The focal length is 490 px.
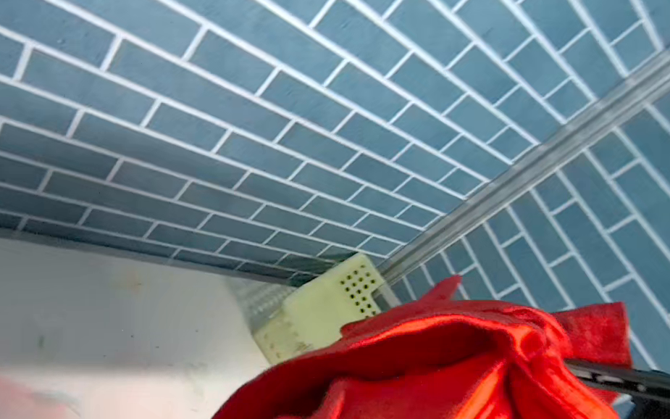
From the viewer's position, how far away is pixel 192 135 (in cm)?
52.3

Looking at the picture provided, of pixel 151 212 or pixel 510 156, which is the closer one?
pixel 151 212

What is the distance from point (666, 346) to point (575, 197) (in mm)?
211

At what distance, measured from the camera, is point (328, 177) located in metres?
0.69

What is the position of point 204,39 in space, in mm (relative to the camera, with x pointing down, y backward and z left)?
(-143, -435, 120)

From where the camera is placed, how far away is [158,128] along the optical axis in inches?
19.43

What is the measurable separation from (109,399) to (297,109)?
358mm

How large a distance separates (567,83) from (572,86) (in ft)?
0.06

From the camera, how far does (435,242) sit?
2.956 ft

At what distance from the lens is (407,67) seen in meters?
0.58

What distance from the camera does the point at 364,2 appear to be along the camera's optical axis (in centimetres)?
48.4

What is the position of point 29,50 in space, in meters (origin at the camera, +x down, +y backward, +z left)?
(-0.122, -0.361, 0.247)

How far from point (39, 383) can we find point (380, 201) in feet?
1.79

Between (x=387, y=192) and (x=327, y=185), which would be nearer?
(x=327, y=185)

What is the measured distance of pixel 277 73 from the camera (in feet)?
1.67

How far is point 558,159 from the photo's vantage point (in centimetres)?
80.8

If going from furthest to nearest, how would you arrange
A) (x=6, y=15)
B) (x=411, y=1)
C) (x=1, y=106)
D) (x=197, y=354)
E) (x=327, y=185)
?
(x=327, y=185)
(x=197, y=354)
(x=411, y=1)
(x=1, y=106)
(x=6, y=15)

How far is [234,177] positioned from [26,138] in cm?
24.9

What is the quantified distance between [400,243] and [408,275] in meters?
0.06

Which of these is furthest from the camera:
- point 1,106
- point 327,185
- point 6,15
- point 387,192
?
point 387,192

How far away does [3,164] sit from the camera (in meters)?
0.44

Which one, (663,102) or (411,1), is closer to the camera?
(411,1)

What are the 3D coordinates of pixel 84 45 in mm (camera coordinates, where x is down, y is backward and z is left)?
(-129, -382, 210)
